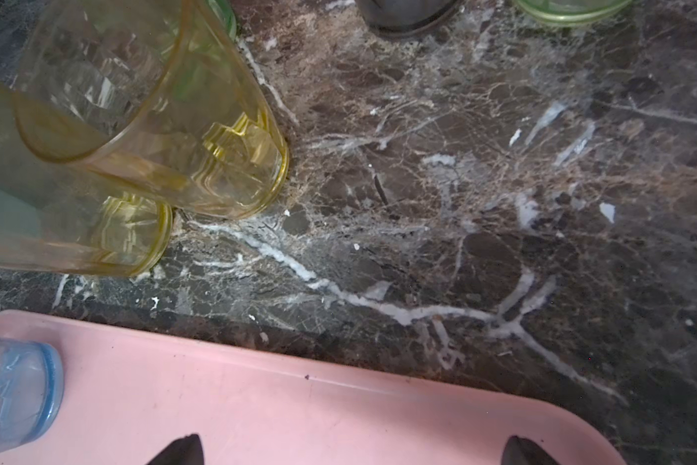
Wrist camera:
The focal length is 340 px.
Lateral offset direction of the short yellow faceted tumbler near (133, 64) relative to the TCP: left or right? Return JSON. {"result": "left"}
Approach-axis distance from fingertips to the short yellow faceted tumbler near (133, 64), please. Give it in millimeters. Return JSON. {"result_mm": 118}
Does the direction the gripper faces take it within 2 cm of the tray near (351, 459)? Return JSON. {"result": false}
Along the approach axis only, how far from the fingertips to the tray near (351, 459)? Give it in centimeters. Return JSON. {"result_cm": 4}
